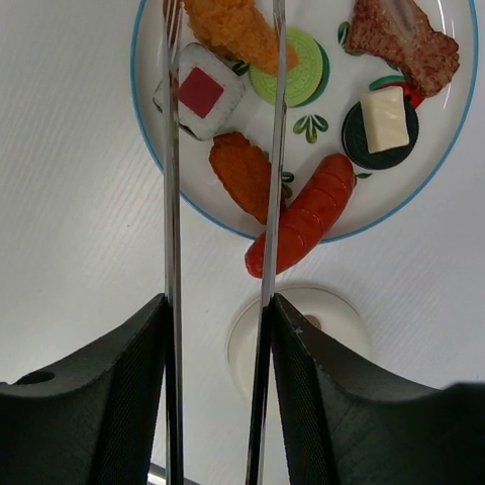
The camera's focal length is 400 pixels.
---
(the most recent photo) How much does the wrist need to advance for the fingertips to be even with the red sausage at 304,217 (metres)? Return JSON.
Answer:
{"answer_m": 0.084}
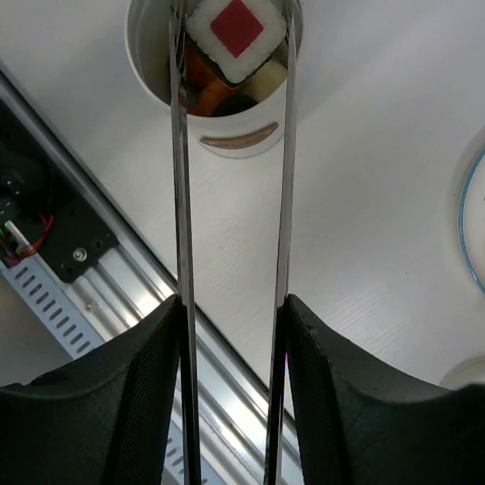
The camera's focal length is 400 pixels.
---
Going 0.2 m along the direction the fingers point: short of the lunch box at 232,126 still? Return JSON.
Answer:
{"answer": false}
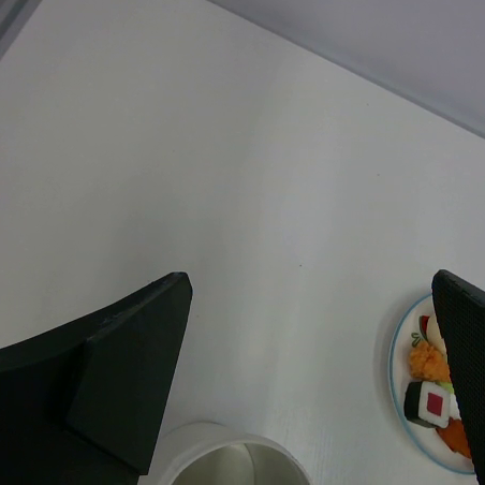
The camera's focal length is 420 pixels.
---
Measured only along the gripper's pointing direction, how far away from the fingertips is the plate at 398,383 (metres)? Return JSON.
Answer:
{"answer_m": 0.087}
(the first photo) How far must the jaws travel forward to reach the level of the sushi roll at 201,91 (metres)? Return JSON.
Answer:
{"answer_m": 0.128}
